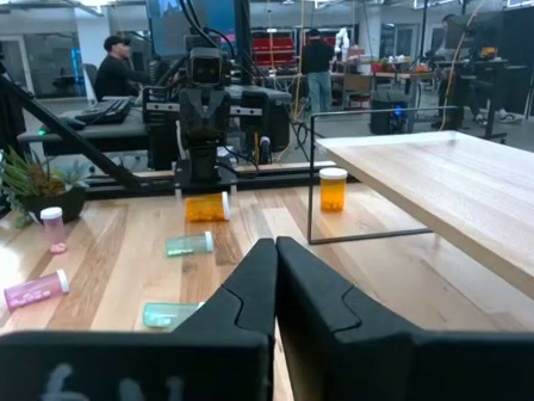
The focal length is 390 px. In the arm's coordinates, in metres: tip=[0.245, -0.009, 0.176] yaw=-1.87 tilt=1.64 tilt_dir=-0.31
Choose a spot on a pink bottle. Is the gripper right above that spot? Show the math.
Pink bottle: pixel (47, 288)
Going straight down, the gripper lands: below the image
Offset right in the image ≈ -0.234 m
Offset up in the image ≈ 0.283 m
Image right, in the arm's axes = (cos(yaw), sin(yaw)) = (cos(-1.87), sin(-1.87)) = (-0.295, -0.956)
Image up, in the arm's axes = (-sin(yaw), cos(yaw)) = (0.956, -0.295)
Move = offset right × image right + offset up × image up = -0.234 × (-0.295, -0.956) + 0.283 × (0.956, -0.295) = (0.340, 0.140) m
New position = tip + move = (0.245, -0.009) + (0.340, 0.140) = (0.585, 0.131) m
Length of the move = √(0.340² + 0.140²) = 0.368 m
Lined up (within 0.02 m)? 0.368 ≥ 0.02, so no
